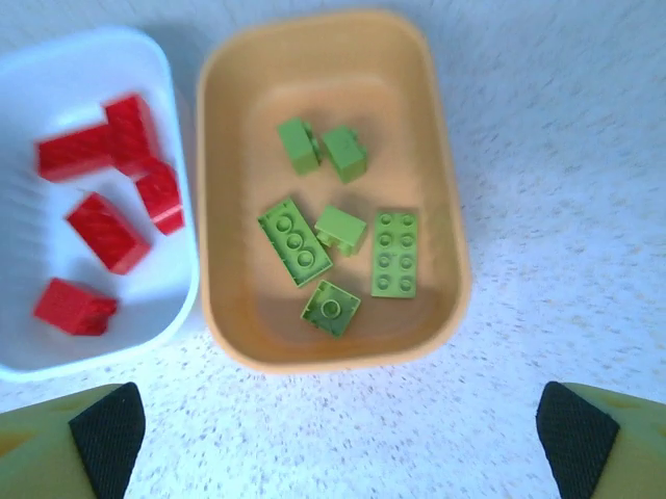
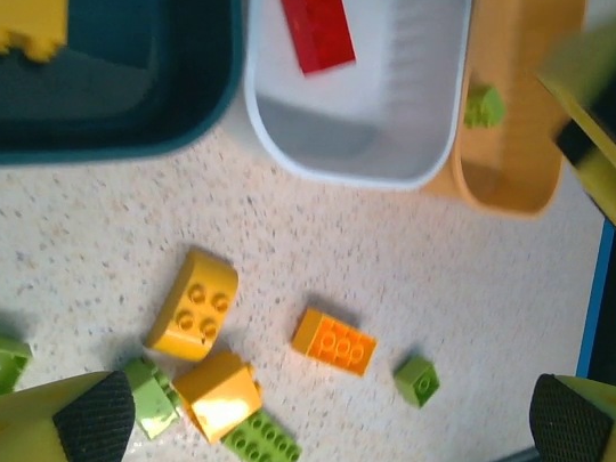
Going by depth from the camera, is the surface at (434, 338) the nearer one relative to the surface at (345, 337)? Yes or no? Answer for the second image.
No
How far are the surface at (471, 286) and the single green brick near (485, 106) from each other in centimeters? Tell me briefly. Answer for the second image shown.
About 18.2cm apart.
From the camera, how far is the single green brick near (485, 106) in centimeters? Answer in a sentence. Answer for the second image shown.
I'd estimate 37.3cm.
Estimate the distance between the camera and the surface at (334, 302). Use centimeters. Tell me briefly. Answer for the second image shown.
Depth: 34.5cm.
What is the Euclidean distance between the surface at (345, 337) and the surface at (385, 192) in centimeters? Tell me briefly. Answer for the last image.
~12.1cm
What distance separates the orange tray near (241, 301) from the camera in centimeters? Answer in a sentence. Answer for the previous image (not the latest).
It's about 29.6cm away.
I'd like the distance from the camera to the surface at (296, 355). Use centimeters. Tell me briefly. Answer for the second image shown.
Somewhere near 32.9cm.
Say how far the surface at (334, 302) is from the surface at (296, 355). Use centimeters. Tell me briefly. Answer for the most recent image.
Roughly 5.0cm in a straight line.
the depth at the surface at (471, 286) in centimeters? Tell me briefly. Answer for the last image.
Around 45.1cm.
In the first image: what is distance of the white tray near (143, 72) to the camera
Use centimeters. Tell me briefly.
Around 33.4cm.
